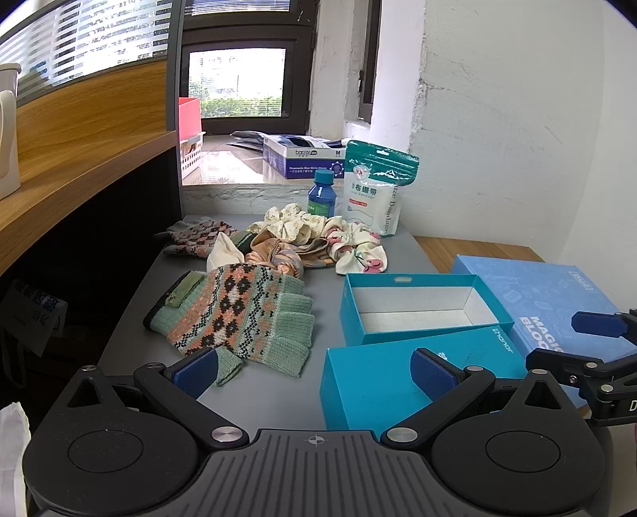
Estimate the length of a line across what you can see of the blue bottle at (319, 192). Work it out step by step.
Physical span ≈ 4.2 cm
Endpoints: (308, 191), (336, 194)
Apparent span = √((336 - 308)² + (194 - 191)²) = 28 px
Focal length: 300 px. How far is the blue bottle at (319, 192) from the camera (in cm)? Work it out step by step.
Depth = focal length · physical span / apparent span = 300 · 4.2 / 28 = 45.0 cm
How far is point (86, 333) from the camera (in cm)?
51.7
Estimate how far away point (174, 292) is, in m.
0.281
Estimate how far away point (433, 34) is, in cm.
36.8
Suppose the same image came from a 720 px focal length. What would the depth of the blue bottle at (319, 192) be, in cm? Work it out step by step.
Depth = focal length · physical span / apparent span = 720 · 4.2 / 28 = 108.0 cm
